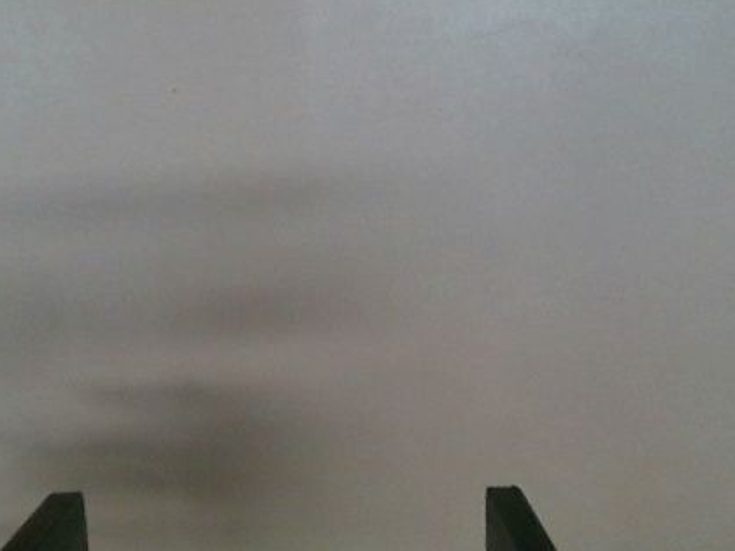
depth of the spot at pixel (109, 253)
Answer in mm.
593 mm

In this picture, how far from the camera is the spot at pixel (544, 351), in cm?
60.4 cm

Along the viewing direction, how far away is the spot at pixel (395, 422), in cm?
63.1 cm

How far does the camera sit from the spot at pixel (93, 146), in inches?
22.2 in

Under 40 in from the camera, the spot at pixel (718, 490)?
Yes

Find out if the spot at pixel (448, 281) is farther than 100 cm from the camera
No

